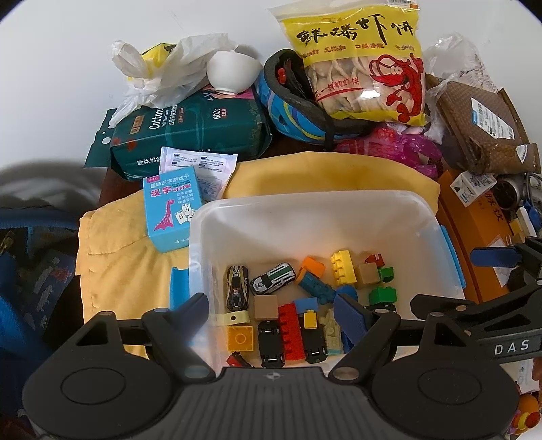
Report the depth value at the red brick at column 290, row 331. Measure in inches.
11.8
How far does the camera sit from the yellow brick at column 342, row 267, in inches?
13.5
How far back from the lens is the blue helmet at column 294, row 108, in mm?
359
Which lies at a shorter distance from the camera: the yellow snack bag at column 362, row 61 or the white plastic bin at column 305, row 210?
white plastic bin
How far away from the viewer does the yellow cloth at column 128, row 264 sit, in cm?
31.6
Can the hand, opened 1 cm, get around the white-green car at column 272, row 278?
no
